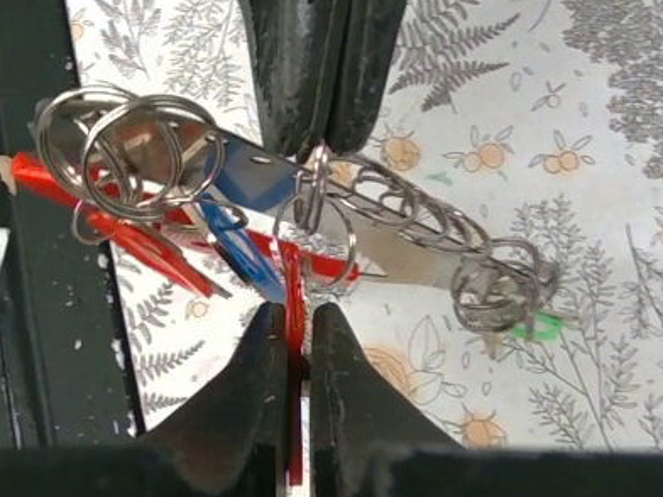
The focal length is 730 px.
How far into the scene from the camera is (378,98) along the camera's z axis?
0.108m

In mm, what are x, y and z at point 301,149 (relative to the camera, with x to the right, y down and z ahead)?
(-5, -15, 109)

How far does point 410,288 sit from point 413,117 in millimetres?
87

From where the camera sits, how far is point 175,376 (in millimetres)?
354

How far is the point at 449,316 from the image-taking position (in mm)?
348

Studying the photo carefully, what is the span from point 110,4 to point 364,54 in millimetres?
341

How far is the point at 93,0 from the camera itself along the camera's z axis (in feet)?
1.319

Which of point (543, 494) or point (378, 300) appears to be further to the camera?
point (378, 300)

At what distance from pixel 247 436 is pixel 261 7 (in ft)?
0.227

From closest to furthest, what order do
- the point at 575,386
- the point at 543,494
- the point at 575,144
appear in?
the point at 543,494, the point at 575,386, the point at 575,144

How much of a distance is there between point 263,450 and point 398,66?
0.324 m

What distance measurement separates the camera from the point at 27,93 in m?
0.392

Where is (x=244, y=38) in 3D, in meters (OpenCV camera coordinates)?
(-0.047, -0.113, 0.387)

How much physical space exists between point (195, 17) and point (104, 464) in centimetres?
39.0

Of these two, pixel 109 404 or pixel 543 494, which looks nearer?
pixel 543 494

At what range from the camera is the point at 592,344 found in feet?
1.111

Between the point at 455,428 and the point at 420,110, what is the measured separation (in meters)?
0.155

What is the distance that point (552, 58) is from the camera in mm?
368

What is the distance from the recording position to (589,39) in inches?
14.51

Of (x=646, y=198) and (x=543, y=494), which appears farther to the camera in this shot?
(x=646, y=198)

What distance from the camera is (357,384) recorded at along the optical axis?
99mm

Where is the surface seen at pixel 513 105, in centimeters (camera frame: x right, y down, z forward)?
(9.0, -7.1, 36.6)

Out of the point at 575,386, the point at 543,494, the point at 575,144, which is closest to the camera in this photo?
the point at 543,494
